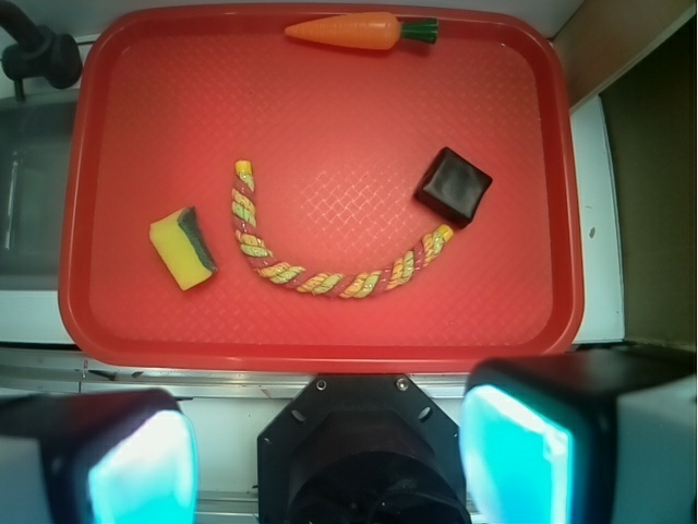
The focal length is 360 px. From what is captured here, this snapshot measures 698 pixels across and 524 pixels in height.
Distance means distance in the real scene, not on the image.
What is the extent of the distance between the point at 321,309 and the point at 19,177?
29.0 cm

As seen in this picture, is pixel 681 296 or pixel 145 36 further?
pixel 145 36

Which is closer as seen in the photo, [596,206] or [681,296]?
[681,296]

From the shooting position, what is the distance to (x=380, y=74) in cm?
30.2

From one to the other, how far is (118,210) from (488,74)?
1.108 ft

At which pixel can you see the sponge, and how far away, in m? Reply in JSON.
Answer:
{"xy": [183, 247], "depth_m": 0.253}

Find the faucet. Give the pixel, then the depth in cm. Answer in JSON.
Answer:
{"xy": [38, 56], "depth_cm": 27.6}

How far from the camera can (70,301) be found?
0.875 ft

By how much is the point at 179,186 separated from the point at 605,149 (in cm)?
39.3

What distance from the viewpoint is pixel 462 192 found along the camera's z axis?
0.275 meters

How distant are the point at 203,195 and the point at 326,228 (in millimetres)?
104

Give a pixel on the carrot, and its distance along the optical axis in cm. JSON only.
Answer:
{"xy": [360, 28], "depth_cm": 29.3}

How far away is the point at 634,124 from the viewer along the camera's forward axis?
11.75 inches

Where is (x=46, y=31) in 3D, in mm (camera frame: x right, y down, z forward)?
(-250, -207, 280)

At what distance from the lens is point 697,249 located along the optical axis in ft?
0.795

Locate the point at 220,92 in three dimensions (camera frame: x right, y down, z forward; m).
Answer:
(-0.093, -0.147, 0.297)

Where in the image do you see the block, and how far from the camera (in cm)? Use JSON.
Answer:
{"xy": [453, 186], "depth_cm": 27.5}

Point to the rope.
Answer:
[323, 284]

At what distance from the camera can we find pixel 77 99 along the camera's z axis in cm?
28.5

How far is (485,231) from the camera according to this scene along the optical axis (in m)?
0.293

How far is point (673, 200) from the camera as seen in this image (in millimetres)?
263
